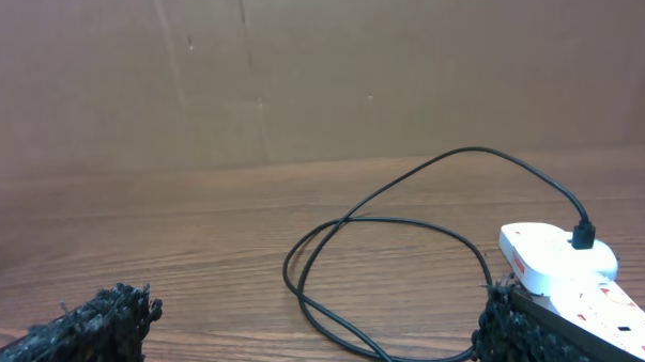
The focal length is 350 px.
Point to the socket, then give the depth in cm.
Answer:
(563, 269), 27.2 cm

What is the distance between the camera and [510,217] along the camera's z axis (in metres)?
0.43

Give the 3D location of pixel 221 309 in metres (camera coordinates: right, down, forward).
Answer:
(-0.099, 0.126, 0.340)

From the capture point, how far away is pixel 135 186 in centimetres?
62.9

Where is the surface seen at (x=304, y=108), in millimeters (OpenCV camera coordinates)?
(-32, -126, 601)

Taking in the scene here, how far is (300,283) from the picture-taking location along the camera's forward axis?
0.36 meters

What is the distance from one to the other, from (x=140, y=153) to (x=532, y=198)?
2.189 ft

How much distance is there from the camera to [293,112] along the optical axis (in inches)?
23.84

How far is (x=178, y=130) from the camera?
25.15 inches

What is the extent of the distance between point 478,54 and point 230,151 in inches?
17.82

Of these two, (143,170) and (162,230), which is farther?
(143,170)

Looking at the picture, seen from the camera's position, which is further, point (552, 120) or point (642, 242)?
point (552, 120)

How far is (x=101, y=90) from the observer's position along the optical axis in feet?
2.02

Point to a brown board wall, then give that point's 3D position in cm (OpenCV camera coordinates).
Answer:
[300,73], at (-3.7, -18.0, 57.5)

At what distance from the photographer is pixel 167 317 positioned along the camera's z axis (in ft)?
1.11

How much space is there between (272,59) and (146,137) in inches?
11.38

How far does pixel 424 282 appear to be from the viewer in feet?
1.13

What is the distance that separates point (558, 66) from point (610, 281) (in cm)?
38.6

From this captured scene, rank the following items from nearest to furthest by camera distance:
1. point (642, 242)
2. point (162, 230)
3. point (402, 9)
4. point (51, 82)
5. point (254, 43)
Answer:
point (642, 242), point (162, 230), point (402, 9), point (254, 43), point (51, 82)
